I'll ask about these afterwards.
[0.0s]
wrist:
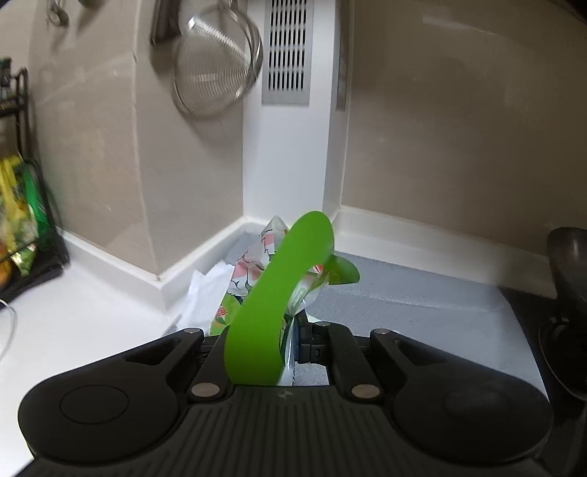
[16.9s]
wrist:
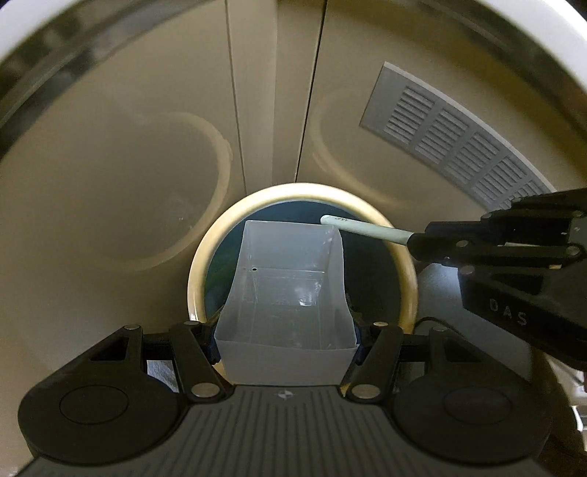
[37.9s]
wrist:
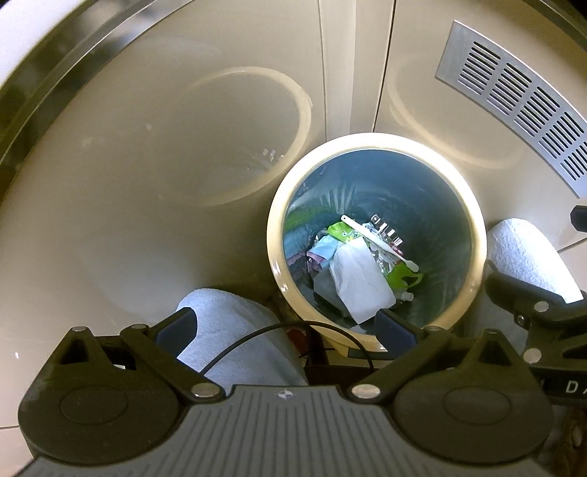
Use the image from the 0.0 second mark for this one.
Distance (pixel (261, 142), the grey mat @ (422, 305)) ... 36.2 cm
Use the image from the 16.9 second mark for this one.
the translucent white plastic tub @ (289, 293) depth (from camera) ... 17.4 cm
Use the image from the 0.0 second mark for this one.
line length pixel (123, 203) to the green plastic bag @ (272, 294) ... 31.1 cm
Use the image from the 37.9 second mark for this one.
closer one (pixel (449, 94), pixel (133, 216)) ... Pixel (133, 216)
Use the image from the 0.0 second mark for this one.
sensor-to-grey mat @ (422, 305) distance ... 36.4 cm
